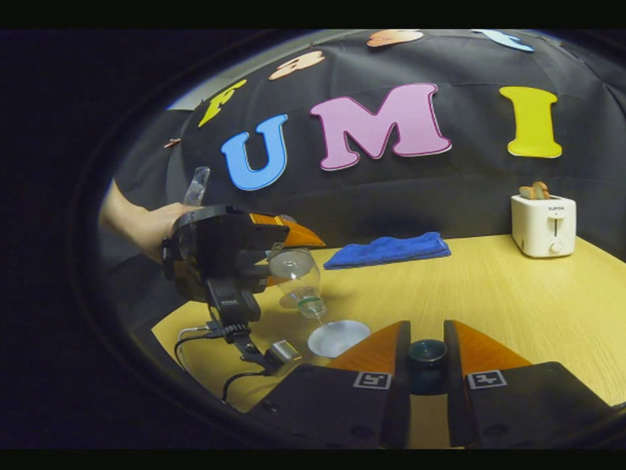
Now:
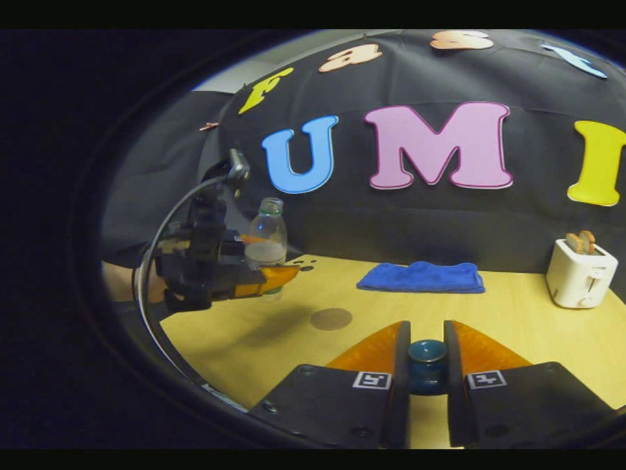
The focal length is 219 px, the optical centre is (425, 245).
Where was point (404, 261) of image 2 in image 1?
[366, 240]
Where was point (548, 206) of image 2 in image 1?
[494, 164]
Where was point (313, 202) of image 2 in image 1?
[272, 194]
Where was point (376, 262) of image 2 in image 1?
[342, 245]
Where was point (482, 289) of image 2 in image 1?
[447, 251]
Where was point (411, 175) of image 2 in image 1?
[357, 153]
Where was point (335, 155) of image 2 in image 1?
[287, 148]
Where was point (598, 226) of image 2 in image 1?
[550, 178]
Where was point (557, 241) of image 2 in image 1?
[513, 197]
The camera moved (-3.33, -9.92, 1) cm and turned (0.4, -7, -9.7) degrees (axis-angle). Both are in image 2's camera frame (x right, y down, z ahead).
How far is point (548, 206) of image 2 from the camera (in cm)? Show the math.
Match in image 1: (494, 164)
Lens distortion: too large to triangulate
Depth ≈ 53.3 cm
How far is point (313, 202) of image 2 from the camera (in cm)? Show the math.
Match in image 1: (272, 194)
Lens distortion: too large to triangulate
Depth ≈ 68.0 cm
